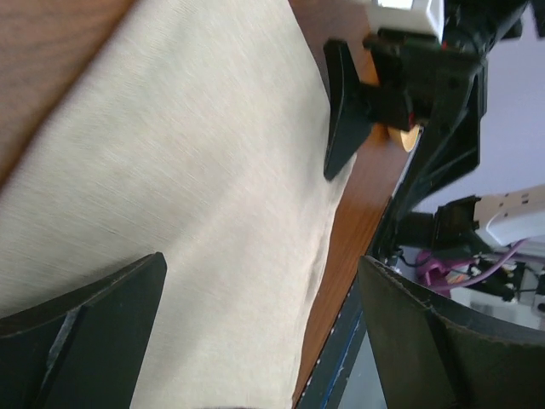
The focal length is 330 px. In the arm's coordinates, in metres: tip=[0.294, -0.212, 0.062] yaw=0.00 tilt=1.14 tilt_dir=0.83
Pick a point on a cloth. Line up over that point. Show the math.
Cloth: pixel (182, 151)
Where the gripper would land: (185, 247)
Gap right in the image ≈ -0.001 m
Gap up in the image ≈ 0.050 m
Image right, in the arm's axes = (cos(yaw), sin(yaw)) = (cos(0.00), sin(0.00)) = (1.000, 0.000)
Image up, in the arm's axes = (-sin(yaw), cos(yaw)) = (0.000, 1.000)
Move = gap right × image right + gap up × image up = -0.001 × (1.000, 0.000) + 0.050 × (0.000, 1.000) = (-0.001, 0.050) m
Goal = tip + move = (0.294, -0.212) + (-0.001, 0.050) = (0.293, -0.162) m
Distance to move = √((-0.001)² + 0.050²) = 0.050 m
Lined up before moving (within 0.02 m)? 0.050 ≥ 0.02, so no
